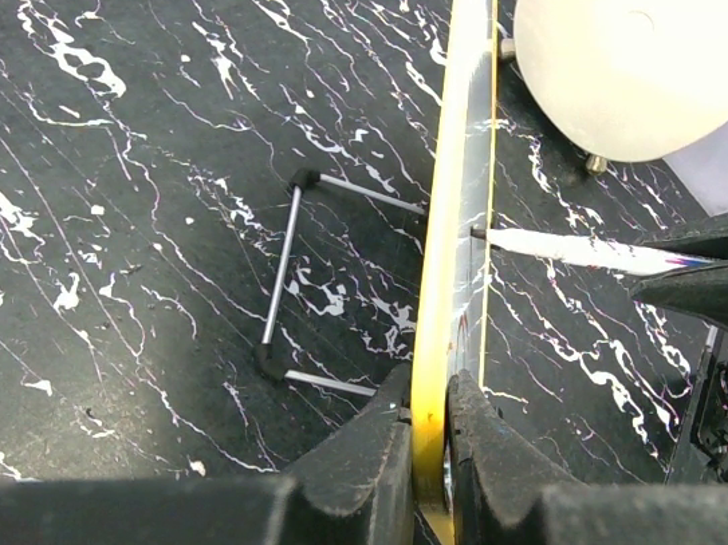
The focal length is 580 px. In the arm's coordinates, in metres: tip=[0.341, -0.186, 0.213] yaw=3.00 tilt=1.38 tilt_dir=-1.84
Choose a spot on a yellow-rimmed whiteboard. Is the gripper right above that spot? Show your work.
Yellow-rimmed whiteboard: at (456, 256)
Spot straight below the gripper: (211, 486)
Gap right in the picture ≈ -0.012 m, after correcting for the viewing angle (in raw pixels, the point is right of the landing spot)
Gap up in the picture ≈ 0.019 m
Picture right, in the arm's axes = (cos(yaw), sin(yaw)) = (cos(3.00), sin(3.00)) = (-0.990, 0.141)
Picture up, in the arm's axes = (-sin(yaw), cos(yaw)) = (-0.141, -0.990)
Move = gap right × picture right + gap up × picture up = -0.012 × (-0.990, 0.141) + 0.019 × (-0.141, -0.990) = (0.009, -0.021) m
New position = tip + move = (0.341, -0.186) + (0.009, -0.021) = (0.350, -0.207) m
Length of the move = √(0.009² + (-0.021)²) = 0.023 m
Lined up (within 0.02 m)? 0.023 ≥ 0.02, so no
